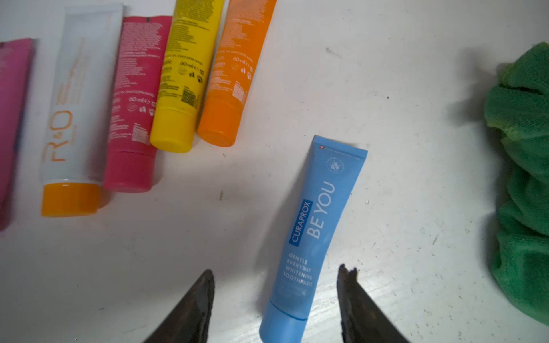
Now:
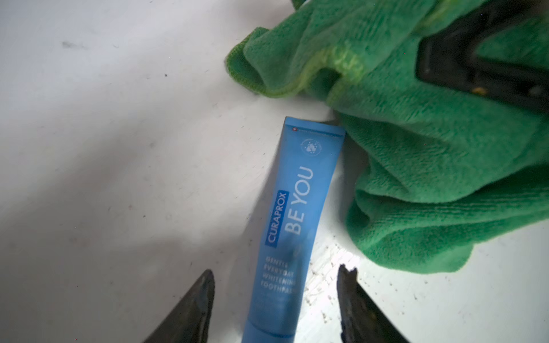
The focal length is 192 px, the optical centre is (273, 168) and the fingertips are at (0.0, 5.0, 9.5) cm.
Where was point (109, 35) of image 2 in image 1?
[356, 53]
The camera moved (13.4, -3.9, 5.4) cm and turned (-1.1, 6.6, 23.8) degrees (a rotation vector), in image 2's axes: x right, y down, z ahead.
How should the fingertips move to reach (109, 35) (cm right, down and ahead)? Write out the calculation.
Same point in image 1: (356, 53)
Lens distortion: small
With the camera's turn undone = (356, 53) rotated by (1.1, -6.6, -23.8) degrees = (280, 32)
Shift in x = 280 - 109 = 171 px
Pixels from centre = 280 - 273 = 7 px
Depth = (focal length × move right - pixels from centre × move ahead) / shift = (192 × 13.4 - 7 × 5.4) / 171 = (2572.8 - 37.8) / 171 = 2535 / 171 = 14.8 cm
Right of the camera ≈ -12.7 cm
Down from the camera ≈ -9.6 cm
Offset = (right, down, depth) - fingertips = (-12.7, -9.6, 14.8) - (0.0, 5.0, 9.5) = (-12.7, -14.6, 5.3) cm
Is that point where the fingertips would close? no
